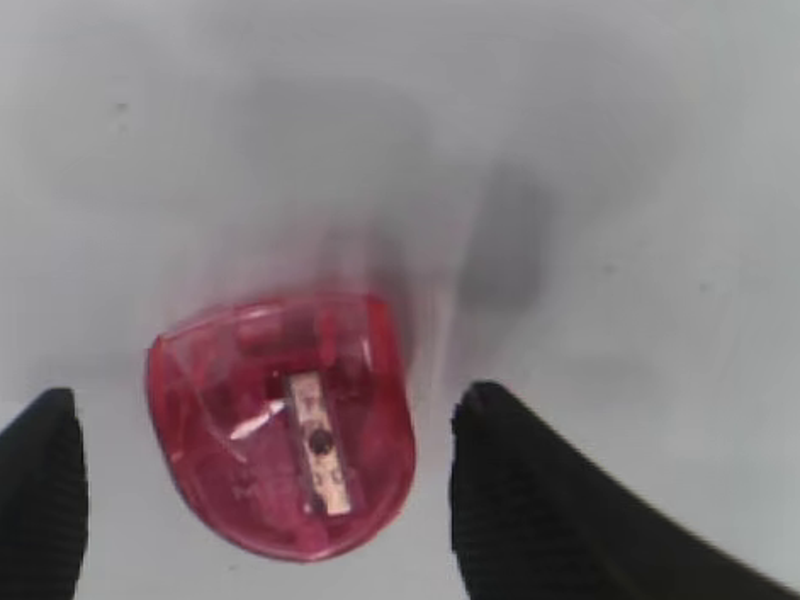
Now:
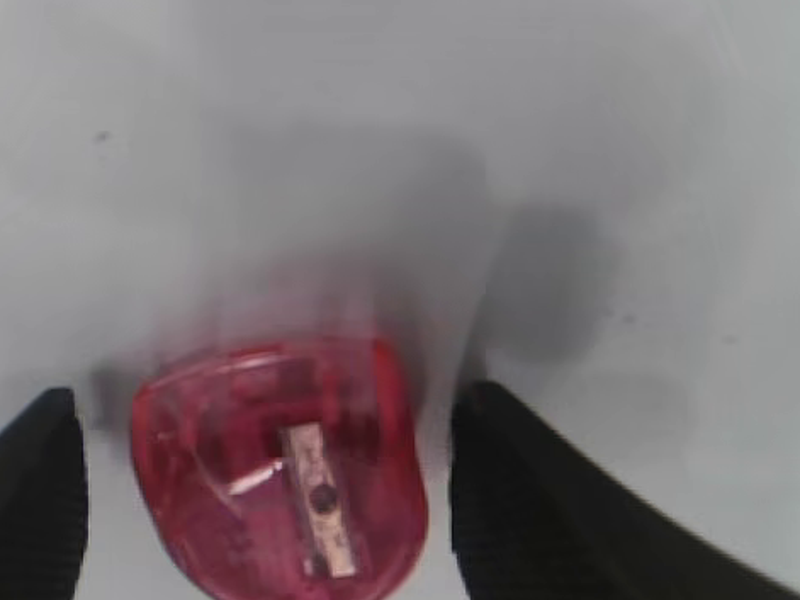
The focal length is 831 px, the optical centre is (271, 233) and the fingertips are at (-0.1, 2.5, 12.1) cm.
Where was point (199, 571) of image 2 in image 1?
[207, 508]
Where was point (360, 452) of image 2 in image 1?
[355, 396]
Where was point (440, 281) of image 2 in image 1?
[427, 239]
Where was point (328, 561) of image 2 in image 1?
[325, 500]
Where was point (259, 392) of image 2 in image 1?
[262, 342]
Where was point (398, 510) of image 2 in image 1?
[389, 452]
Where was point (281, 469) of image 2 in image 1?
[282, 411]
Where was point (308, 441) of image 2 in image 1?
[307, 389]
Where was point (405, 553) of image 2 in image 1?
[395, 491]
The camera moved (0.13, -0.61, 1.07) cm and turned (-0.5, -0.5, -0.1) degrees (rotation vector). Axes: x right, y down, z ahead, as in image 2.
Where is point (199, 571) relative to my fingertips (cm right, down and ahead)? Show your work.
In image 1: (207, 508)
Lens distortion: small
Without the rotation = (207, 508) rotated by (0.5, 0.5, 0.1) degrees = (214, 500)
Shift in y = 500 - 571 = -71 px
Pixels from centre = 500 - 233 = 267 px
Depth = (focal length * move down - pixels from centre * move ahead) / shift = (831 * (-0.61) - 267 * 1.07) / (-71) = (-506.91 - 285.69) / (-71) = -792.6 / (-71) = 11.2 cm
Right of the camera = (x - centre x) * depth / focal length = (199 - 271) * 11.2 / 831 = -1.0 cm
Down from the camera = (y - centre y) * depth / focal length = (571 - 233) * 11.2 / 831 = 4.6 cm
Offset = (right, down, depth) - fingertips = (-1.0, 4.6, 11.2) - (-0.1, 2.5, 12.1) = (-0.9, 2.1, -0.9) cm
If I closed now, would that point be between the fingertips? maybe
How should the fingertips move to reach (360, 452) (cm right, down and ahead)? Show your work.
In image 1: (355, 396)
Lens distortion: small
Without the rotation = (355, 396) rotated by (0.5, 0.5, 0.1) degrees = (362, 389)
Shift in y = 389 - 452 = -63 px
Pixels from centre = 389 - 233 = 156 px
Depth = (focal length * move down - pixels from centre * move ahead) / shift = (831 * (-0.61) - 156 * 1.07) / (-63) = (-506.91 - 166.92) / (-63) = -673.83 / (-63) = 10.7 cm
Right of the camera = (x - centre x) * depth / focal length = (360 - 271) * 10.7 / 831 = 1.1 cm
Down from the camera = (y - centre y) * depth / focal length = (452 - 233) * 10.7 / 831 = 2.8 cm
Offset = (right, down, depth) - fingertips = (1.1, 2.8, 10.7) - (-0.1, 2.5, 12.1) = (1.2, 0.3, -1.4) cm
If I closed now, would that point be between the fingertips? yes
